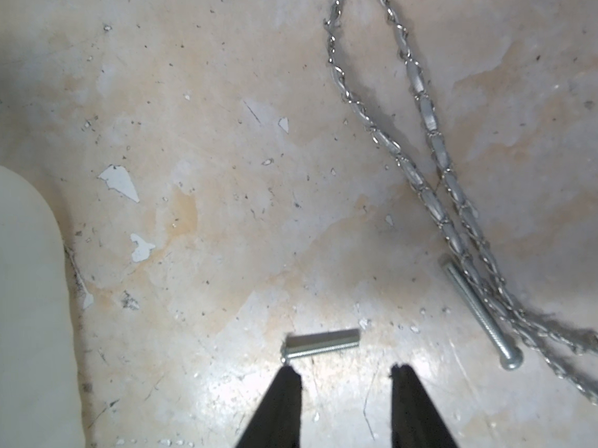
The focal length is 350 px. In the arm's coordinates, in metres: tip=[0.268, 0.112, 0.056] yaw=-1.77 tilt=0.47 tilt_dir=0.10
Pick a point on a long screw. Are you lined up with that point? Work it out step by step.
Long screw: at (478, 311)
Where the gripper would land: (343, 321)
Error right in the image ≈ 0.050 m
Error up in the image ≈ 0.008 m
Image right, in the arm's axes = (cos(yaw), sin(yaw)) = (cos(-1.77), sin(-1.77)) = (-0.198, -0.980)
Image up, in the arm's axes = (-sin(yaw), cos(yaw)) = (0.980, -0.198)
Move = error right · image right + error up · image up = 0.050 · (-0.198, -0.980) + 0.008 · (0.980, -0.198) = (-0.002, -0.051) m
New position = tip + move = (0.268, 0.112) + (-0.002, -0.051) = (0.266, 0.061) m
Distance to move = √((-0.002)² + (-0.051)²) = 0.051 m
Lined up (within 0.02 m)? 0.051 ≥ 0.02, so no
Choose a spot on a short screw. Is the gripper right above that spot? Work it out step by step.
Short screw: at (323, 344)
Where the gripper would land: (343, 321)
Error right in the image ≈ -0.008 m
Error up in the image ≈ -0.009 m
Image right, in the arm's axes = (cos(yaw), sin(yaw)) = (cos(-1.77), sin(-1.77)) = (-0.198, -0.980)
Image up, in the arm's axes = (-sin(yaw), cos(yaw)) = (0.980, -0.198)
Move = error right · image right + error up · image up = -0.008 · (-0.198, -0.980) + (-0.009) · (0.980, -0.198) = (-0.007, 0.010) m
New position = tip + move = (0.268, 0.112) + (-0.007, 0.010) = (0.261, 0.122) m
Distance to move = √((-0.007)² + 0.010²) = 0.012 m
Lined up (within 0.02 m)? 0.012 < 0.02, so yes
